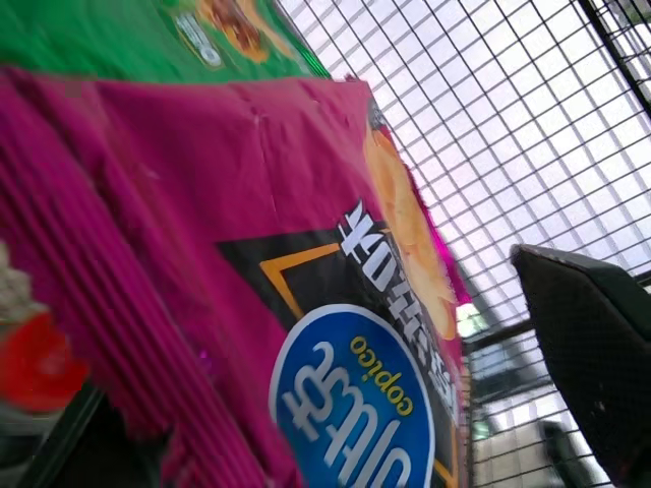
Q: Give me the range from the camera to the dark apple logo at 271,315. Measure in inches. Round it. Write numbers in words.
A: No dark apple logo in this image.
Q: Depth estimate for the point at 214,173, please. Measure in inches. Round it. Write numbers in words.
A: Three inches.
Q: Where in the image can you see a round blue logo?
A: 356,408
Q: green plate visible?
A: No.
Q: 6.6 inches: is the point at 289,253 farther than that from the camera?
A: No.
